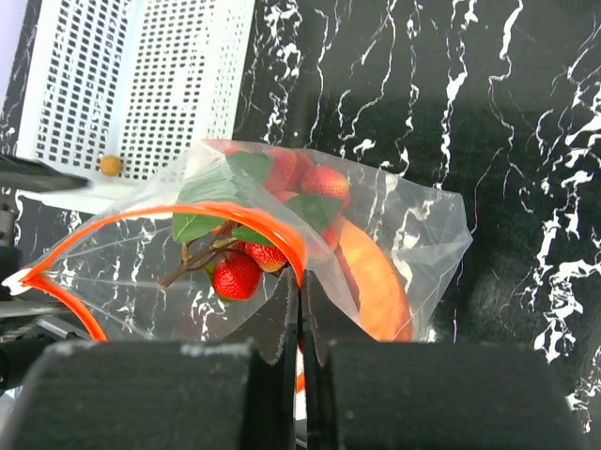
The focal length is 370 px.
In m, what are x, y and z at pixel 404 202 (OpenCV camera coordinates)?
(0.099, -0.027, 0.363)

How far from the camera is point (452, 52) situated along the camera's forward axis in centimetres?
35.7

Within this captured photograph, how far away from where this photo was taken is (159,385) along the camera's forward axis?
32 millimetres

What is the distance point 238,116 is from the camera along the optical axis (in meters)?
0.44

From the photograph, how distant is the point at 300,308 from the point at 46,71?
19.79 inches

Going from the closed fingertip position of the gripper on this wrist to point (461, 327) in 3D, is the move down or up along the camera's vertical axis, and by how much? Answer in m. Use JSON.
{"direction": "down", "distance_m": 0.071}

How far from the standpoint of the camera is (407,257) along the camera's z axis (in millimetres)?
357

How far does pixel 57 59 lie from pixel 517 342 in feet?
1.95

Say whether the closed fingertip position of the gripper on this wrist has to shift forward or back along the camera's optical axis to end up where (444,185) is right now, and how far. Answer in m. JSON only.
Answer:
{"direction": "forward", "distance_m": 0.201}

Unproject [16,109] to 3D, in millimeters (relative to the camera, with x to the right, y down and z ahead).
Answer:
(-483, -201, 610)

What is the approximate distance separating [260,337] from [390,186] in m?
0.31

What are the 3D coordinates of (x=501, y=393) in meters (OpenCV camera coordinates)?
(0.017, 0.014, 0.031)

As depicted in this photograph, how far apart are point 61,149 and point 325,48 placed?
1.142 feet

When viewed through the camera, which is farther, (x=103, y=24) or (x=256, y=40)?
(x=103, y=24)

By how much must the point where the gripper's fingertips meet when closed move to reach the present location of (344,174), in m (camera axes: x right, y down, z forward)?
(0.044, -0.076, 0.237)

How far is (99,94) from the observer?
0.49 meters

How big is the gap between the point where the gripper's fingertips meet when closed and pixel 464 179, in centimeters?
25.6

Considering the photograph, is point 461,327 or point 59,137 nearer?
point 461,327

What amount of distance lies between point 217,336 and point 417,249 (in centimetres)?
23.4

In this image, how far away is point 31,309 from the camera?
21.4 cm

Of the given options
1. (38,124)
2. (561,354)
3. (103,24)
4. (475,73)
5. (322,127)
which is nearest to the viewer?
(561,354)

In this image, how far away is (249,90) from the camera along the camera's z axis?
440mm

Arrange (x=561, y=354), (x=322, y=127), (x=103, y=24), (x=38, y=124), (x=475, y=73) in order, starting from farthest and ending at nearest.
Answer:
(x=103, y=24), (x=38, y=124), (x=322, y=127), (x=475, y=73), (x=561, y=354)

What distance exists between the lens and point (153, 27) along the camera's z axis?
1.651 ft

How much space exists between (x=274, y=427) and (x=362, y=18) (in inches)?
16.95

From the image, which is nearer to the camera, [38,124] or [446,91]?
[446,91]

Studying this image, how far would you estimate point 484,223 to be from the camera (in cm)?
33.4
